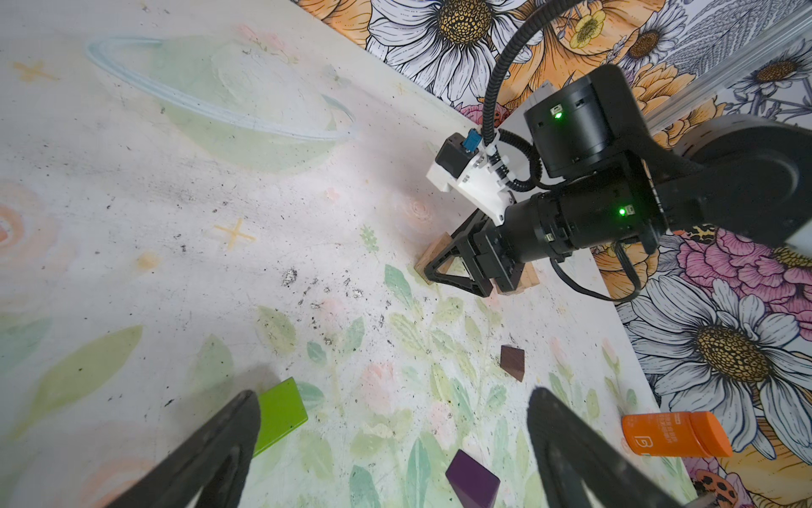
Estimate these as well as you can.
How far away from the fingertips is the lime-green block at pixel <282, 411>?
(a) 134 mm
(b) 33 mm
(c) 84 mm
(d) 53 mm
a

